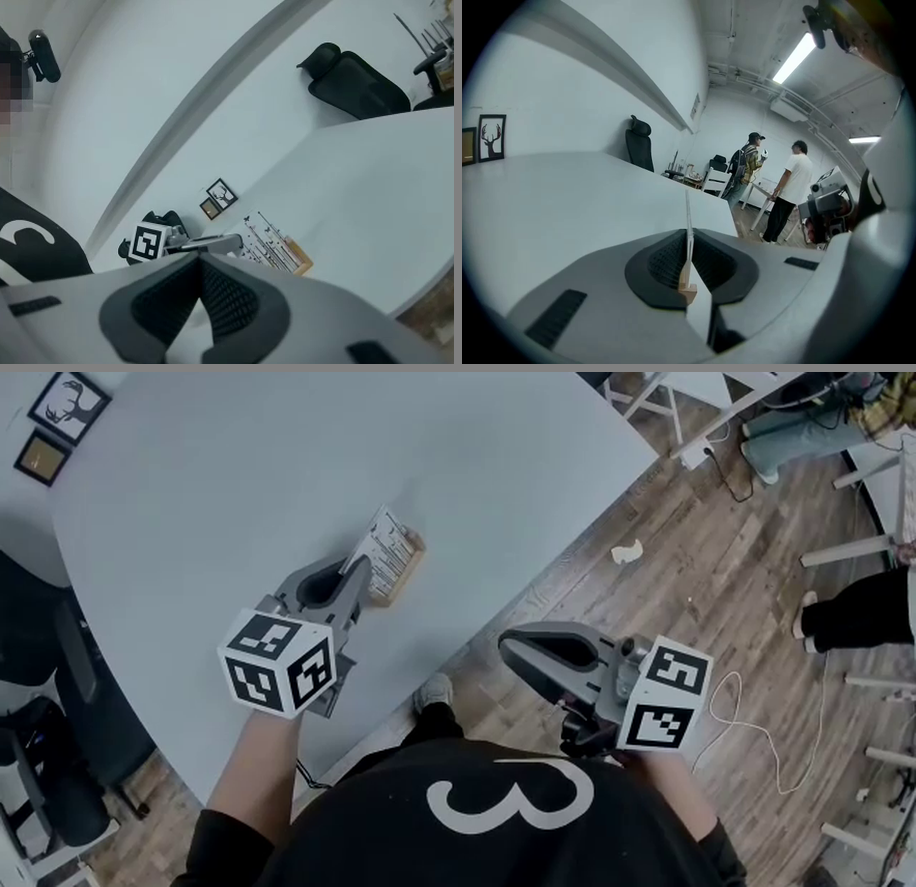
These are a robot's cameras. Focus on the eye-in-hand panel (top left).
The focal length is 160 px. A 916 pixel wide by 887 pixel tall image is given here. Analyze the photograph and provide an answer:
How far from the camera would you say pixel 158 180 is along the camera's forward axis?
1.141m

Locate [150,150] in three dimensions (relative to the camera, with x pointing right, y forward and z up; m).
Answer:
(-0.550, 1.042, 0.226)

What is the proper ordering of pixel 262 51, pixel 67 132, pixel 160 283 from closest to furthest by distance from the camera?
pixel 160 283 → pixel 262 51 → pixel 67 132

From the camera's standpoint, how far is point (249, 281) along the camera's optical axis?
73mm

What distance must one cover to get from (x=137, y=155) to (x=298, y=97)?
1.138m

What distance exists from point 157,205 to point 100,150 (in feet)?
2.217

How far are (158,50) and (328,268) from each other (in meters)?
1.314

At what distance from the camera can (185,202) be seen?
1149 millimetres

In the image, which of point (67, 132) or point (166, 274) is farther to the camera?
point (67, 132)

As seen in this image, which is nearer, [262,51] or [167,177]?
[262,51]

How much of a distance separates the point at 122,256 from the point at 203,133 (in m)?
1.442

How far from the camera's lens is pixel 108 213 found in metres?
1.223

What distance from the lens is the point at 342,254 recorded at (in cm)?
21.6

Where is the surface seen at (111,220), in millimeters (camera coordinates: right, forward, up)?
(-1178, 1342, -407)

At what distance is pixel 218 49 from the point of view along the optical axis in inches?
29.52

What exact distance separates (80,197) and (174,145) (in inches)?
46.74

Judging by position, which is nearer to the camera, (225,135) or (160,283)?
(160,283)

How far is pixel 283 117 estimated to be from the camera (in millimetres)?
920

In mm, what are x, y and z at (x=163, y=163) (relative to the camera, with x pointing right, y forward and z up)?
(-474, 1103, 139)

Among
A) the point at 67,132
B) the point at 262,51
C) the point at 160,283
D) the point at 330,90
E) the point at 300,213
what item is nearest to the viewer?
the point at 160,283

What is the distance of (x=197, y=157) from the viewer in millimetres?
1056

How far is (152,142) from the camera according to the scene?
975 mm

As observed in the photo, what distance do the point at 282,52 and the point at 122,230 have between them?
2007 mm
